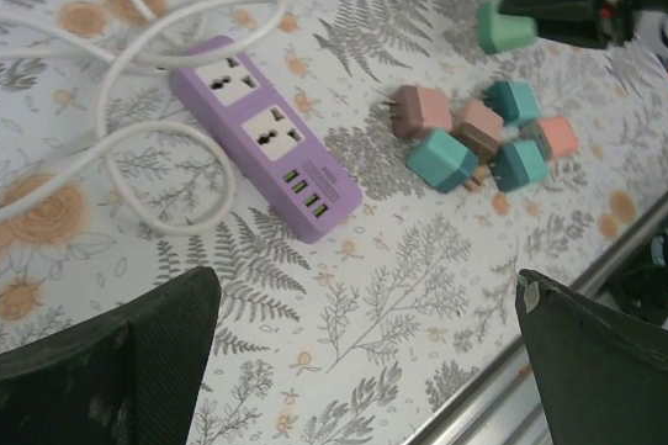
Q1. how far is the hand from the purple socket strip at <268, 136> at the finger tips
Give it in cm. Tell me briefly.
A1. 21.3 centimeters away.

